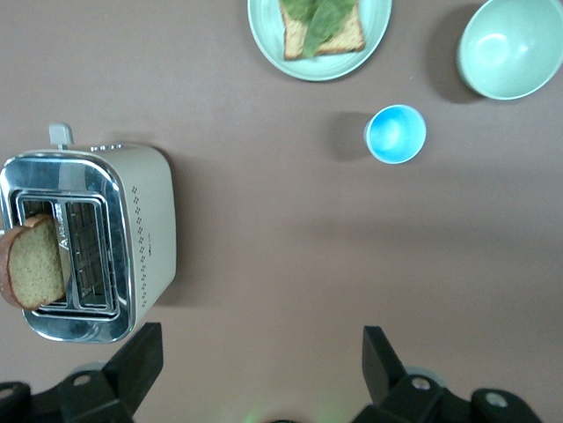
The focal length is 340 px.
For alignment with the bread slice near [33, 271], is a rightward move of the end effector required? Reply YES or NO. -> NO
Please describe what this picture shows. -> The picture shows a toaster holding a slice of bread, a plate with bread and green leaves, a bowl and a small cup on a plain surface, with black gripper parts at the bottom edge.
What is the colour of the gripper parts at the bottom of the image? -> Black
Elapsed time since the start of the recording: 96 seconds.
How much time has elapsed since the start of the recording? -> The elapsed time is 96 seconds.
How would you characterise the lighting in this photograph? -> The scene is evenly lit, with soft shadows beside the objects.
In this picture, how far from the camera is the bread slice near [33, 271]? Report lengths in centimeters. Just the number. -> 39.1
